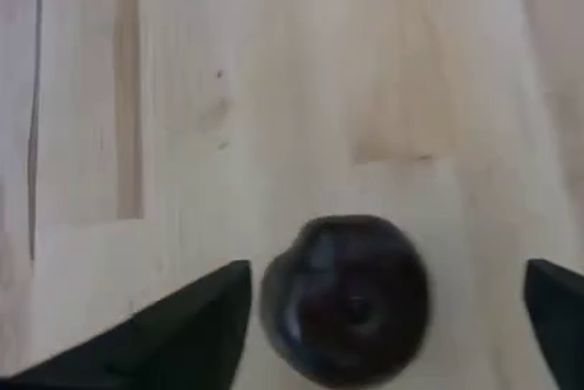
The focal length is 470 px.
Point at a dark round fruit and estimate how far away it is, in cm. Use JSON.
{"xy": [346, 306], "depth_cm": 13.6}
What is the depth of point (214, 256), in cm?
18.8
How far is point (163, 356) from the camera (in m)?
0.067
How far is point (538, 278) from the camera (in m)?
0.103
